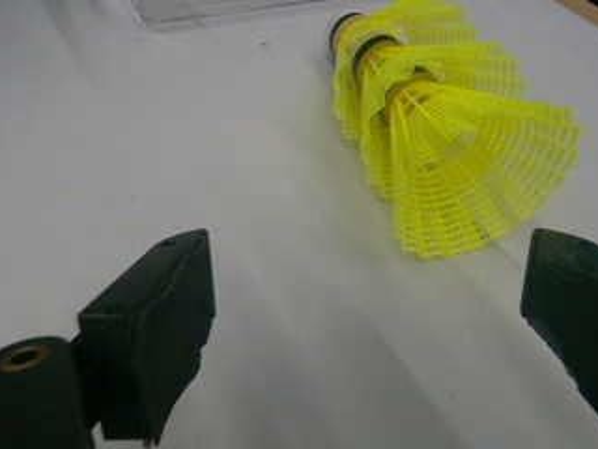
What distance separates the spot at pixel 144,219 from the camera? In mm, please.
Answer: 149 mm.
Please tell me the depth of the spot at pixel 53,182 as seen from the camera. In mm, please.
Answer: 154 mm.
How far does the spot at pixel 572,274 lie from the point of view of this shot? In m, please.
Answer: 0.073 m.
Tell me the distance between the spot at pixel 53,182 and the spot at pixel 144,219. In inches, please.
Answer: 1.5 in.
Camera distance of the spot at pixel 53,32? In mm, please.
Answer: 208 mm.
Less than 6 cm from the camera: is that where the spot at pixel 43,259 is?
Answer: Nope.
